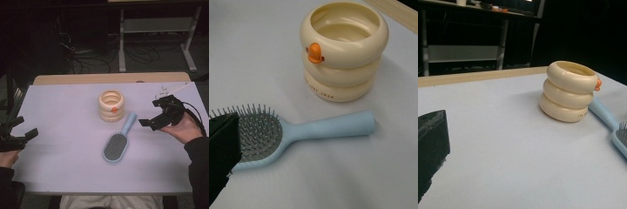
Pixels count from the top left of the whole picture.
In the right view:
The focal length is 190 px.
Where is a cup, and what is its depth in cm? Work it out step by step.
Location: (568, 91)
Edges: (543, 85), (592, 99)
Span in pixels = √((592 − 543)² + (99 − 85)²) = 51 px
True span ≈ 9.7 cm
Distance = focal length × true span / span in pixels = 190 × 9.7 / 51 = 36.1 cm
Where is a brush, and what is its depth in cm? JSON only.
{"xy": [622, 136], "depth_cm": 33.7}
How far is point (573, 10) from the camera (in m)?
1.513
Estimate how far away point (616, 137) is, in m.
0.338
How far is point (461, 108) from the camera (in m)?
0.351
